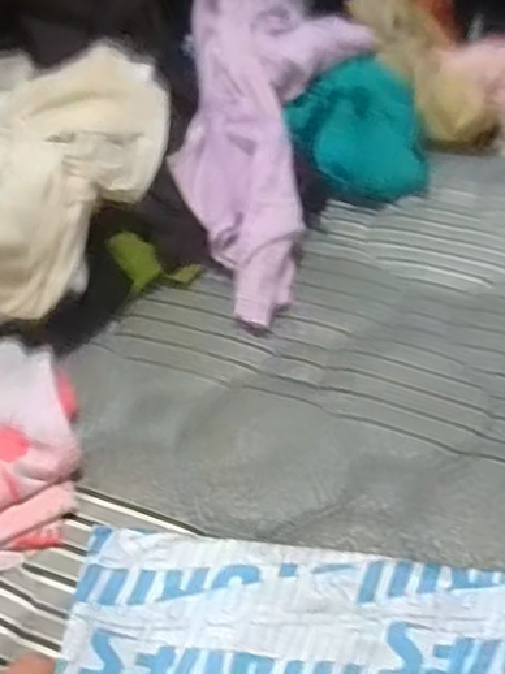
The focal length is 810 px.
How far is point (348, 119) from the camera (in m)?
0.732
